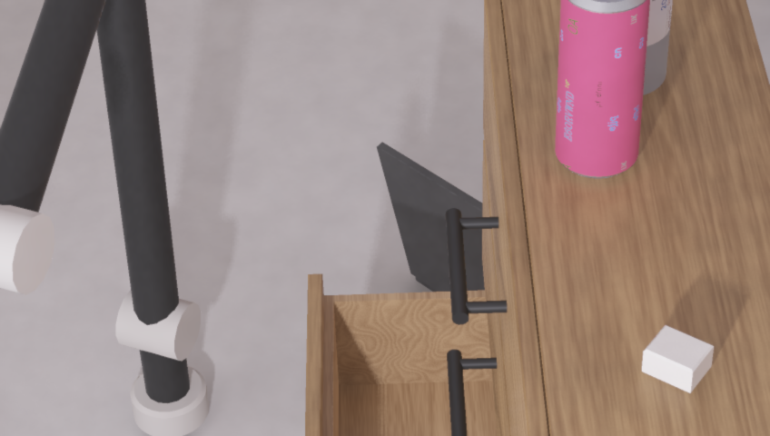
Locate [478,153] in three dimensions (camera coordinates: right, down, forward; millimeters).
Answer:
(101, -71, 2093)

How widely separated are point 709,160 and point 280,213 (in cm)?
86.6

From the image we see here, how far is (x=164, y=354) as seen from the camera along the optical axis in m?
1.719

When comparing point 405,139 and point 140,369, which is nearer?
point 140,369

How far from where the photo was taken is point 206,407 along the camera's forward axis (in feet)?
5.896

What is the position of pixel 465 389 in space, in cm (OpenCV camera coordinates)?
(6.8, 14.5, 162.6)

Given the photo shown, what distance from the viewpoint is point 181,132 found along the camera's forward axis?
213.5cm

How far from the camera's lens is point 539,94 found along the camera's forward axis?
127.8cm

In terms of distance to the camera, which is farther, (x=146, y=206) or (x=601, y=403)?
(x=146, y=206)

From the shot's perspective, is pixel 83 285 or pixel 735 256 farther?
pixel 83 285

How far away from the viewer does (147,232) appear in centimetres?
164.2

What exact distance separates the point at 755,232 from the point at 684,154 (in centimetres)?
8.4

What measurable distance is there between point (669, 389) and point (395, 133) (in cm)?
107.8

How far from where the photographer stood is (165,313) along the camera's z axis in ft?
5.589

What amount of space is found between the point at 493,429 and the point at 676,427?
21.60 inches

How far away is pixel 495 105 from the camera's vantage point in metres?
1.287

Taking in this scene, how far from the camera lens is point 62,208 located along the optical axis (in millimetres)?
2042

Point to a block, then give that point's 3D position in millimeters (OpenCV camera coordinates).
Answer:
[677,359], at (162, 78, 1063)
